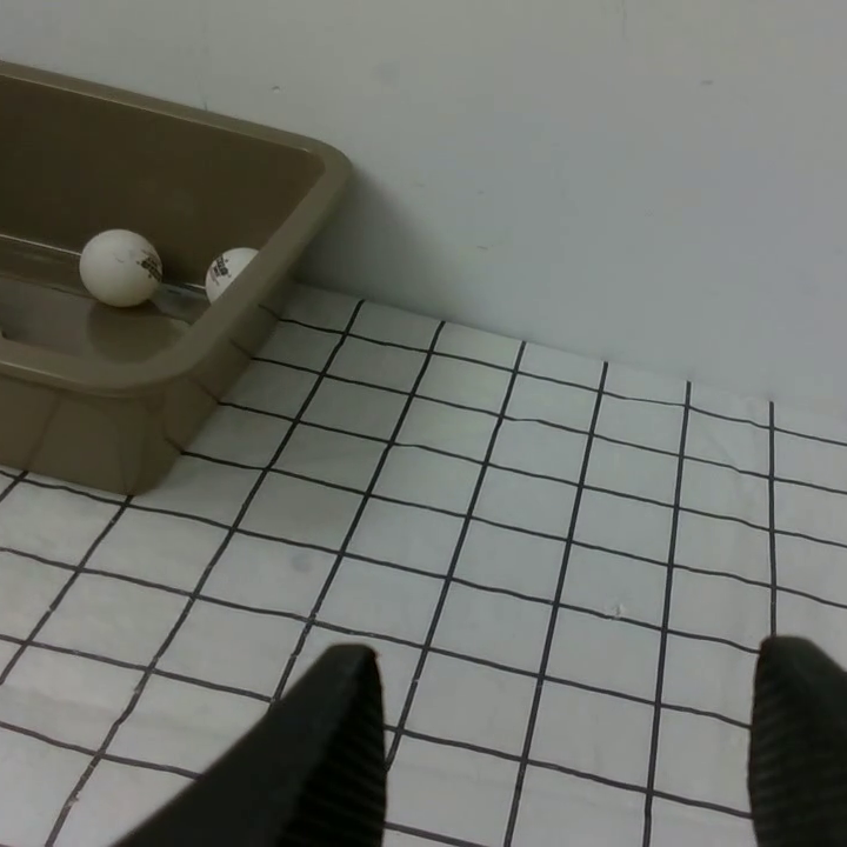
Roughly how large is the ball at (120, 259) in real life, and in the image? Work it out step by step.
True size ~ 3.9 cm
Edge pixels: (120, 229), (120, 306)
Size in pixels = 306 - 229 = 77 px
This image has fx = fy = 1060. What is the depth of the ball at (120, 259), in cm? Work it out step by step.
Depth = focal length * true size / size in pixels = 1060 * 3.9 / 77 = 53.7 cm
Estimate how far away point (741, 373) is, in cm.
59.2
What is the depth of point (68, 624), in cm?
40.9
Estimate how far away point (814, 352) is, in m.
0.575
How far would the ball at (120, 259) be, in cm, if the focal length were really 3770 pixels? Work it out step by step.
Depth = focal length * true size / size in pixels = 3770 * 3.9 / 77 = 190.9 cm
